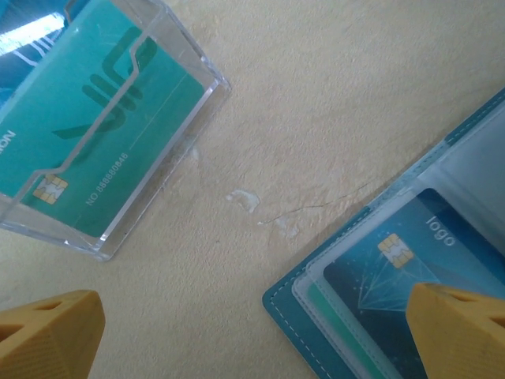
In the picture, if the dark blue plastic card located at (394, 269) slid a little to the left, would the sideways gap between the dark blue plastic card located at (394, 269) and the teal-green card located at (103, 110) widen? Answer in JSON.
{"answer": "no"}

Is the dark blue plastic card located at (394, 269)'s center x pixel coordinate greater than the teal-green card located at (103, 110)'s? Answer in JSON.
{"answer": "yes"}

